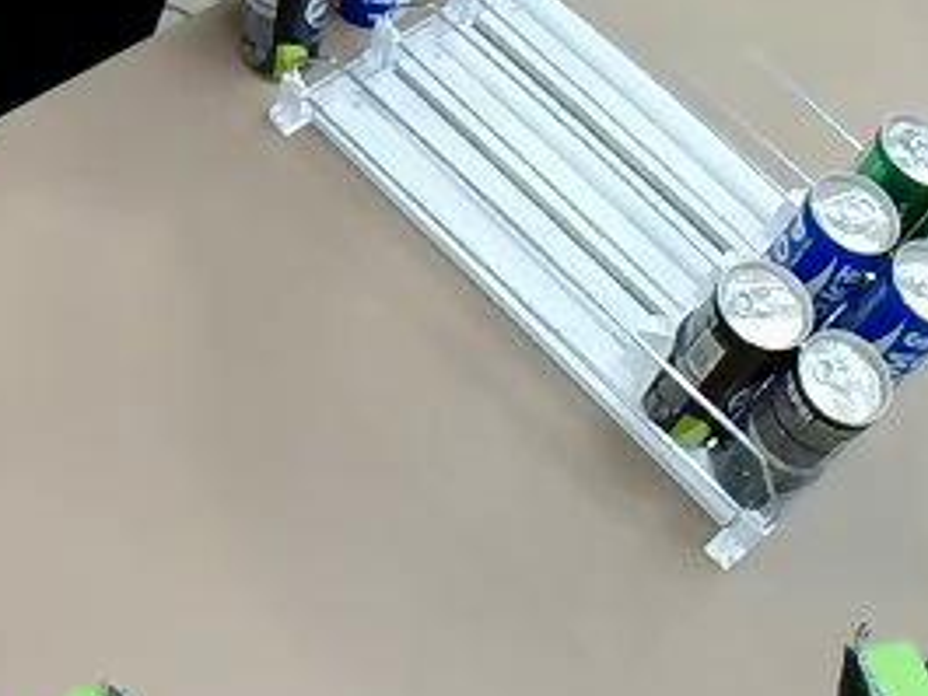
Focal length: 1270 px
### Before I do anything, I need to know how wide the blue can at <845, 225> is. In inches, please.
about 2.5in

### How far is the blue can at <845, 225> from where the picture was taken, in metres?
about 0.621m

